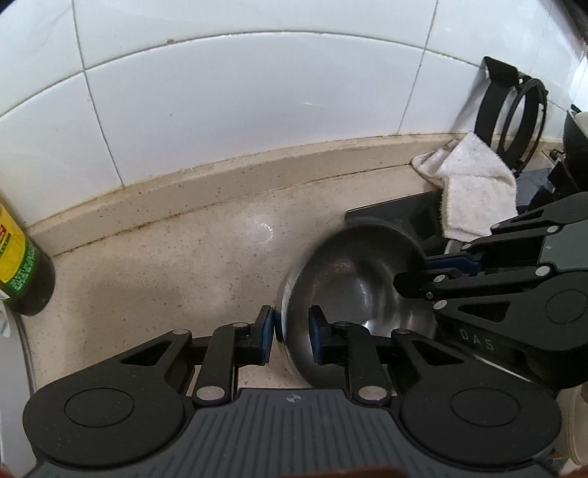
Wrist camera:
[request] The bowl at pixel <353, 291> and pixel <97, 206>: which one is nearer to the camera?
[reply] the bowl at pixel <353, 291>
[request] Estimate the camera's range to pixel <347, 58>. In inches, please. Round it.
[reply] 8 in
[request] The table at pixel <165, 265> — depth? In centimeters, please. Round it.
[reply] 23 cm
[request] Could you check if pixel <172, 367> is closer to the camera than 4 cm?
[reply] no
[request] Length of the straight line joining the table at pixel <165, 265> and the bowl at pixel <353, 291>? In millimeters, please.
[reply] 166 mm
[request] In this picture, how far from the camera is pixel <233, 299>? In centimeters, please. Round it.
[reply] 22 cm
